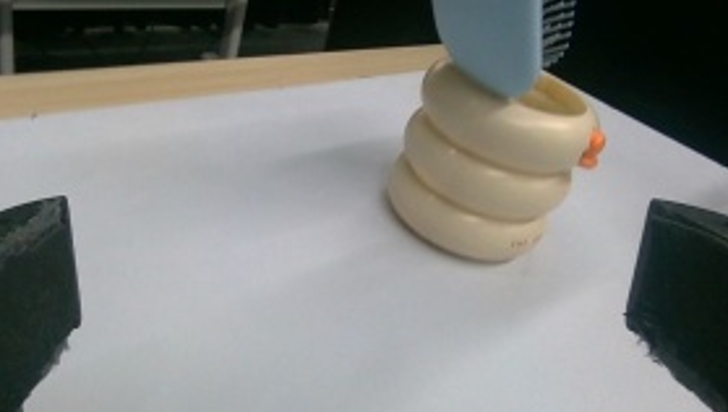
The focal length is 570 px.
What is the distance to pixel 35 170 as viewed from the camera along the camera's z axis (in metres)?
0.30

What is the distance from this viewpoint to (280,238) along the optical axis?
0.32 m

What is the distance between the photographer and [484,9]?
26.2 cm

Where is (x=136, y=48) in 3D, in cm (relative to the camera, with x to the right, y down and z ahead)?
(-82.4, -57.3, 195.7)

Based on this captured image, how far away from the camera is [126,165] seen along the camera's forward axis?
325mm

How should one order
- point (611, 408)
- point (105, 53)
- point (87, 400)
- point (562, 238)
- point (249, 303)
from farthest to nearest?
point (105, 53) → point (562, 238) → point (611, 408) → point (249, 303) → point (87, 400)

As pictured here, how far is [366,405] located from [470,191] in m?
0.13

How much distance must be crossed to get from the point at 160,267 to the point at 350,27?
159.9cm

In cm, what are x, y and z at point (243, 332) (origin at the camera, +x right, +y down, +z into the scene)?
(-5.5, 5.8, 25.7)

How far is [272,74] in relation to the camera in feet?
1.77

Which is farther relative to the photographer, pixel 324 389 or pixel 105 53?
pixel 105 53

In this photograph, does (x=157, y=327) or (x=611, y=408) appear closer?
(x=157, y=327)

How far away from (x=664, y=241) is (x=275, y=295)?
0.708ft

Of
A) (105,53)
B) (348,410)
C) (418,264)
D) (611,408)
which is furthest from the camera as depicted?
(105,53)

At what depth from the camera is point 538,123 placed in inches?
11.80

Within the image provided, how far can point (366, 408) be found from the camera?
0.25 metres

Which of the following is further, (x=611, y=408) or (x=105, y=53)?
(x=105, y=53)

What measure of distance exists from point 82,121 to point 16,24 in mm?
1717

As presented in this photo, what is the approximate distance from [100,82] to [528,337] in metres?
0.36

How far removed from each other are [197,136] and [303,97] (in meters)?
0.12

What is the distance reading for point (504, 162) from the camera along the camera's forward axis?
0.31 metres

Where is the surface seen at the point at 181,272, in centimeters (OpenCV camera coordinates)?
(-9.0, 3.3, 27.3)

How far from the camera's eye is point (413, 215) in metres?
0.35
